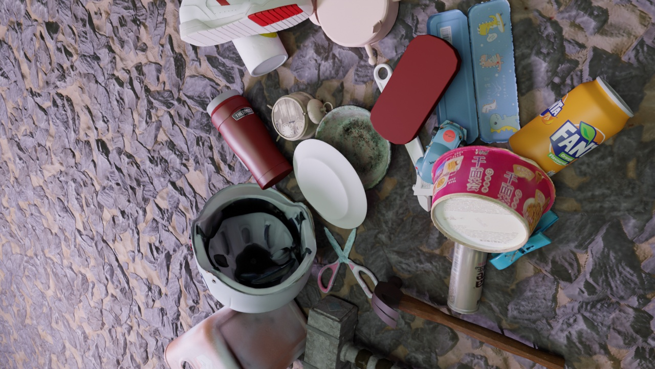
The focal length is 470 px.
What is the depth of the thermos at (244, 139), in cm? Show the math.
Edge pixels: (218, 95), (279, 181)
True size across the line of sight ≈ 21.5 cm
Apparent size = √((279 - 218)² + (181 - 95)²) = 105 px
Distance from the camera = focal length · true size / apparent size = 470 · 21.5 / 105 = 96.2 cm
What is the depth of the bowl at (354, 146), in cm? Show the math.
Edge pixels: (328, 112), (386, 172)
True size across the line of sight ≈ 15.1 cm
Apparent size = √((386 - 328)² + (172 - 112)²) = 83 px
Distance from the camera = focal length · true size / apparent size = 470 · 15.1 / 83 = 85.5 cm
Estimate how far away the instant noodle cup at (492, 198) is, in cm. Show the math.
Edge pixels: (432, 198), (554, 198)
True size across the line of sight ≈ 17.8 cm
Apparent size = 554 - 432 = 122 px
Distance from the camera = focal length · true size / apparent size = 470 · 17.8 / 122 = 68.6 cm
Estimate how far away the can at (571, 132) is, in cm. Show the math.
Edge pixels: (520, 155), (611, 87)
True size across the line of sight ≈ 15.6 cm
Apparent size = √((611 - 520)² + (155 - 87)²) = 114 px
Distance from the camera = focal length · true size / apparent size = 470 · 15.6 / 114 = 64.3 cm
